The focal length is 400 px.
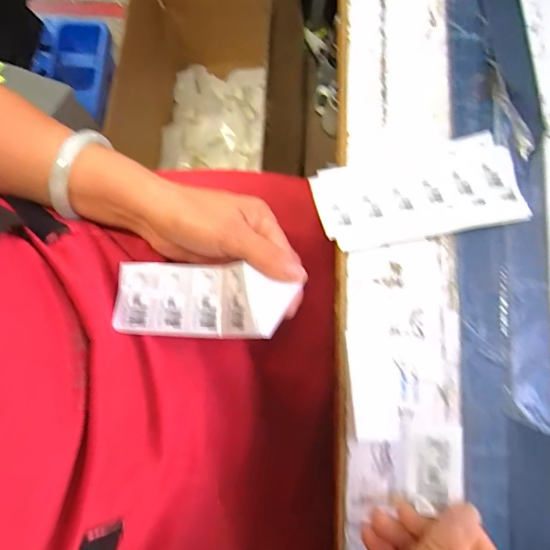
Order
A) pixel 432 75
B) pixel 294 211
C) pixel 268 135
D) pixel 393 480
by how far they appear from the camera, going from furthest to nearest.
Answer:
1. pixel 268 135
2. pixel 294 211
3. pixel 432 75
4. pixel 393 480

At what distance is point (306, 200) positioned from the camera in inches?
15.81

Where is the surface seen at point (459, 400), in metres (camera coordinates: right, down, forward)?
(0.139, 0.094, 0.300)

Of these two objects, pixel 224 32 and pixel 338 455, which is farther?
pixel 224 32

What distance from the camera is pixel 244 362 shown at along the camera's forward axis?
348 mm

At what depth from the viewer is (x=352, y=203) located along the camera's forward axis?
320mm

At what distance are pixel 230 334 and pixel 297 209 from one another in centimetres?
17.2

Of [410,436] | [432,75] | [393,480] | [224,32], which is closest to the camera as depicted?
[410,436]

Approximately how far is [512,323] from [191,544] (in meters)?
0.296

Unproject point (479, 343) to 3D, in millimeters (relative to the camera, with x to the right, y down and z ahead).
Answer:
(159, 53, 311)

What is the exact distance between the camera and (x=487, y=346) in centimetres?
31.0

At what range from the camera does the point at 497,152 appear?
32.7 cm

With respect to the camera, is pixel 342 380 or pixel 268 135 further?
pixel 268 135

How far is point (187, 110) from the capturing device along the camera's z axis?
1.062 metres

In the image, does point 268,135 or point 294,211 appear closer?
point 294,211

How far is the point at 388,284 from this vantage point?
31.9 centimetres

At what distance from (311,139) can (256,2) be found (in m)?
0.319

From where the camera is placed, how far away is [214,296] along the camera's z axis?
0.970 feet

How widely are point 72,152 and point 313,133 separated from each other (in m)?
0.801

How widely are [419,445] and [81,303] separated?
0.229 metres

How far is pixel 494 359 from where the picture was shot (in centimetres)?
30.7

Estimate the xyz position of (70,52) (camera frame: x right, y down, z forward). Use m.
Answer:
(-0.532, -0.580, 1.038)

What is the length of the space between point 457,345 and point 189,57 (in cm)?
102.8
